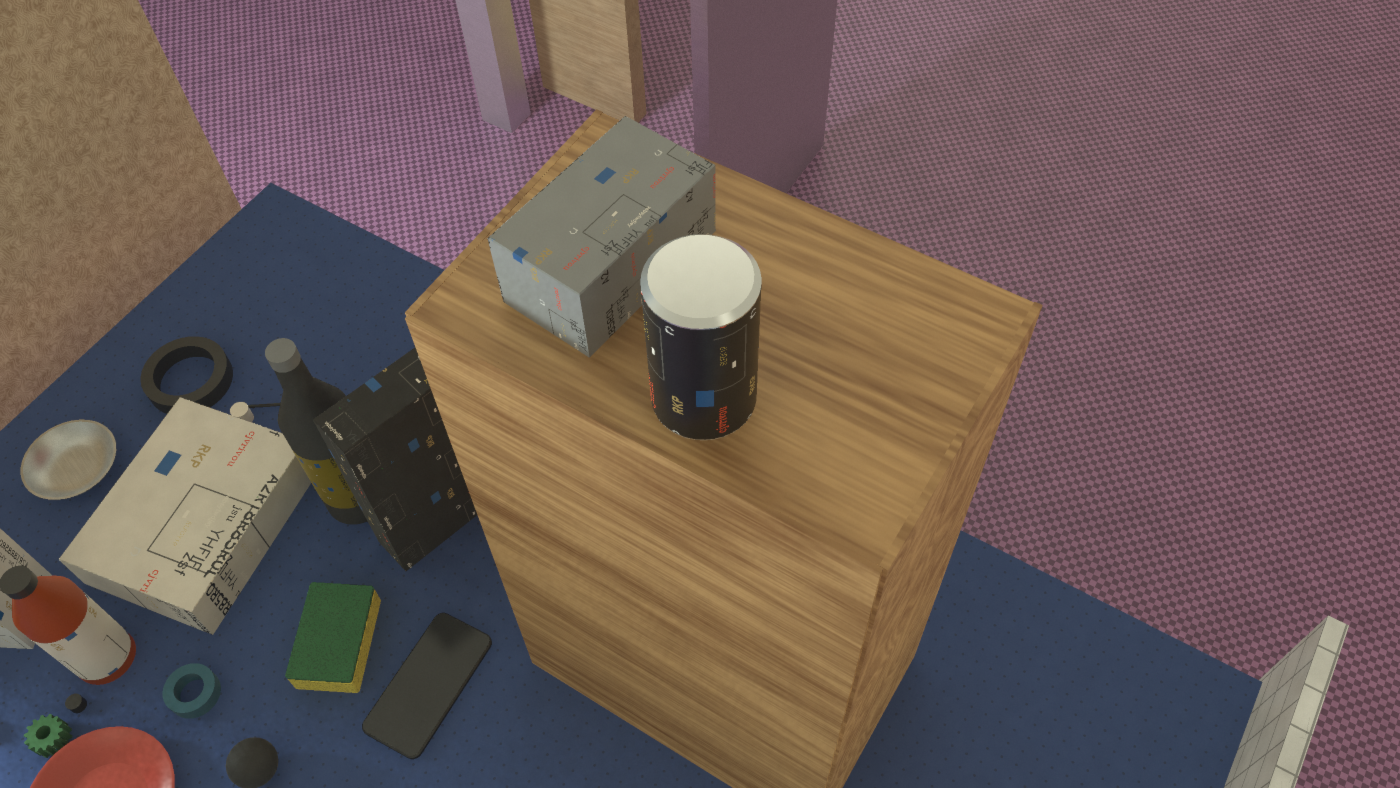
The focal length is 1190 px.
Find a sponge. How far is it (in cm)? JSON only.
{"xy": [333, 637], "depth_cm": 128.9}
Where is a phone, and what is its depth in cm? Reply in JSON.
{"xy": [427, 685], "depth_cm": 128.8}
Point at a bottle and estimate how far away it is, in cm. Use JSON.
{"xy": [68, 625], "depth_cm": 119.8}
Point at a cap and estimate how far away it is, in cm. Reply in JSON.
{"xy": [76, 703], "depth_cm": 127.8}
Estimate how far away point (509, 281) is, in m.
0.76
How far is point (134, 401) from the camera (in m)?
1.51
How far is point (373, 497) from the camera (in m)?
1.23
